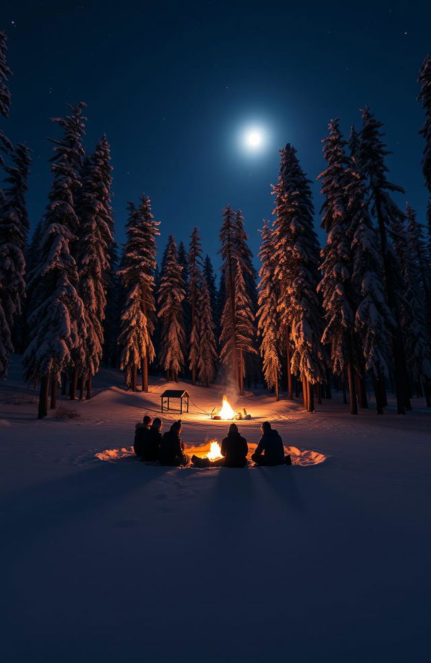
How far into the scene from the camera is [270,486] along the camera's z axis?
6.53 meters

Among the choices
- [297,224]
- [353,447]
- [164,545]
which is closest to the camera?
[164,545]

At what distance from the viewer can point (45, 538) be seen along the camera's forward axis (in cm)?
414

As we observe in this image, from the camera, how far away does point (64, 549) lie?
3.88 m

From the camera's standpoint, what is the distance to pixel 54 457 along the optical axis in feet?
28.7

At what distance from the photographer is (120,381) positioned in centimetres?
3641

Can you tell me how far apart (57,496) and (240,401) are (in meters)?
25.0

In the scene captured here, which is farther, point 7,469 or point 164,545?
point 7,469

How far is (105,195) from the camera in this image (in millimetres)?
24641

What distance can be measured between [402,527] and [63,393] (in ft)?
93.9

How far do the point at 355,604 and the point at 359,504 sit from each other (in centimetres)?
274

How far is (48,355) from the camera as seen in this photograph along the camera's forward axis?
16.7 metres

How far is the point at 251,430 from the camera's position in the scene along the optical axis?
14992mm

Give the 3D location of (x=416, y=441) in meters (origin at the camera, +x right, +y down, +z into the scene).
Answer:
(7.20, 3.94, 11.42)

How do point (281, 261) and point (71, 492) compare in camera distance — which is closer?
point (71, 492)

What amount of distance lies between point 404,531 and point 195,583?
3.02 meters

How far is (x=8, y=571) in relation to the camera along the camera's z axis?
11.2 ft

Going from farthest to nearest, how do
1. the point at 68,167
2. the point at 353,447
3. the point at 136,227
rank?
the point at 136,227 → the point at 68,167 → the point at 353,447

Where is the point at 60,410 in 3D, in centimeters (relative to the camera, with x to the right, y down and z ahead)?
(-871, 446, 1797)

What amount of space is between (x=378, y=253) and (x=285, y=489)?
1807cm

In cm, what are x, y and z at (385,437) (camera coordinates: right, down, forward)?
(656, 409, 1230)

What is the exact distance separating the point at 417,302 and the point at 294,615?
34259mm

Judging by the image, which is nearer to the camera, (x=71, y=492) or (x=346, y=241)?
(x=71, y=492)
